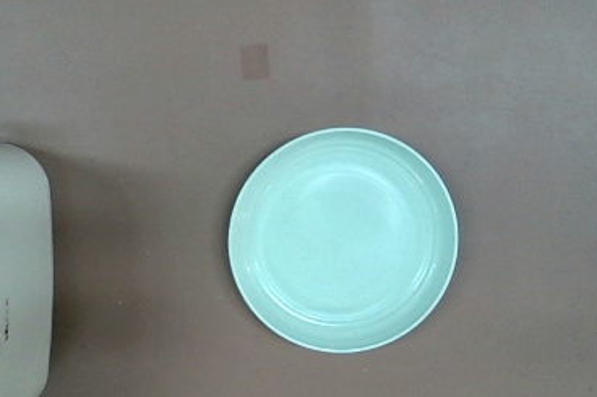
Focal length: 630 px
<question>how wide the mint-green plate at x=344, y=219 is?
[A] 39.6 cm [B] 19.9 cm [C] 78.8 cm [D] 156.5 cm</question>
<answer>B</answer>
